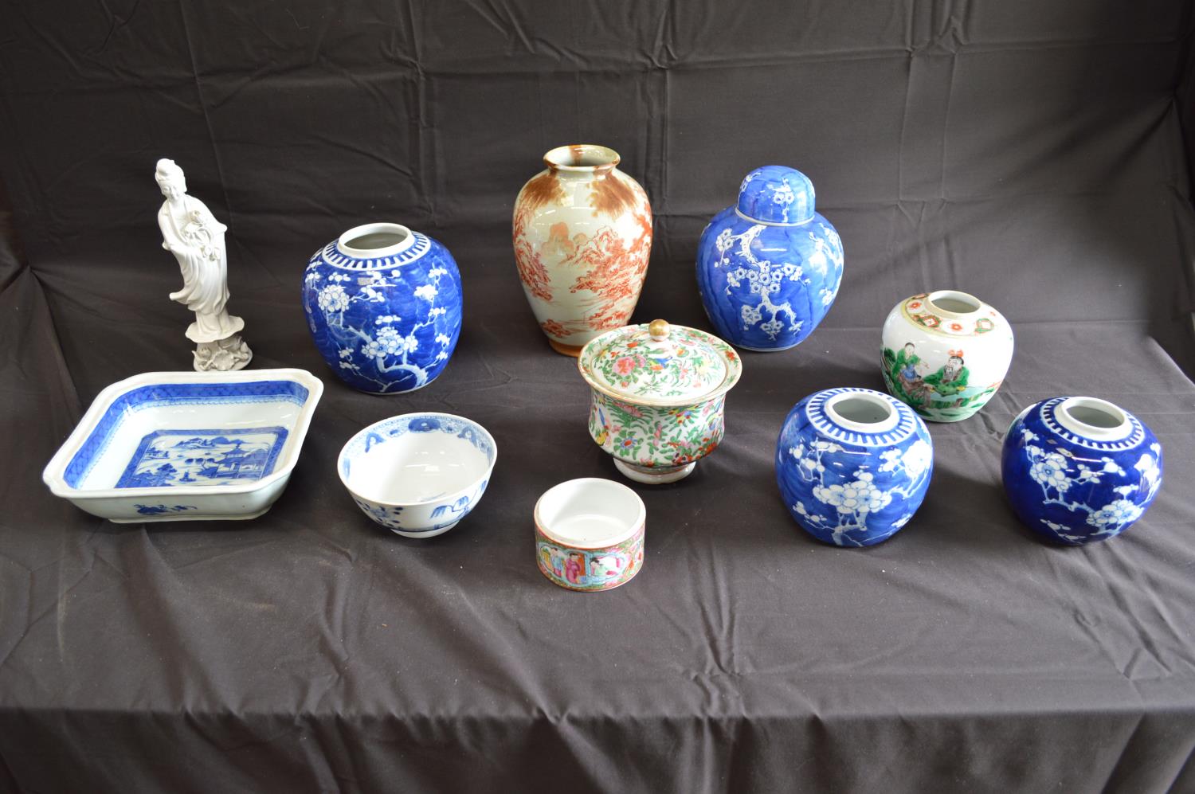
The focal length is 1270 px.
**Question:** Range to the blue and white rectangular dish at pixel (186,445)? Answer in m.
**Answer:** roughly 1.2 m

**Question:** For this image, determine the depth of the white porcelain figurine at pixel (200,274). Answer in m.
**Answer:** roughly 1.2 m

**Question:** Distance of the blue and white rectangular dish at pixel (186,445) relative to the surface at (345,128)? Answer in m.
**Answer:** roughly 0.4 m

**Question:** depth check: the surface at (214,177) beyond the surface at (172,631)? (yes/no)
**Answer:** yes

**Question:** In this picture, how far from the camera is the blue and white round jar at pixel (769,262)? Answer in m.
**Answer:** roughly 1.3 m

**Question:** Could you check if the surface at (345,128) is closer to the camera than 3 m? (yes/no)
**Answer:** yes

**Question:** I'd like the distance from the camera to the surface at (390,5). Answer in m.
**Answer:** roughly 1.3 m

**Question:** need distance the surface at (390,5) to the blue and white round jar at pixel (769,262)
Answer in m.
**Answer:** roughly 0.5 m

